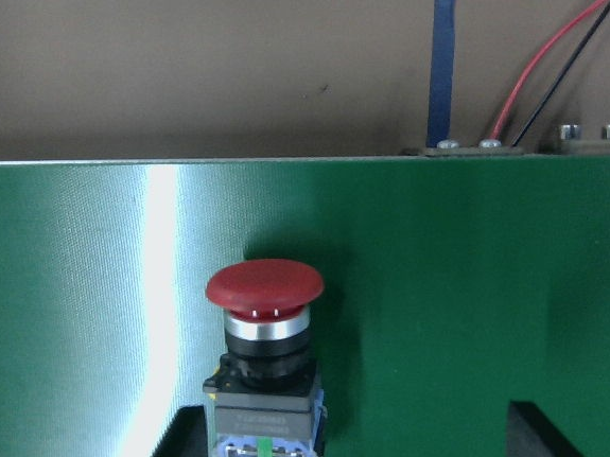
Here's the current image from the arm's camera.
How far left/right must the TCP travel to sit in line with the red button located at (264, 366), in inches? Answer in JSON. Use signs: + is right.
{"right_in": -1.1}
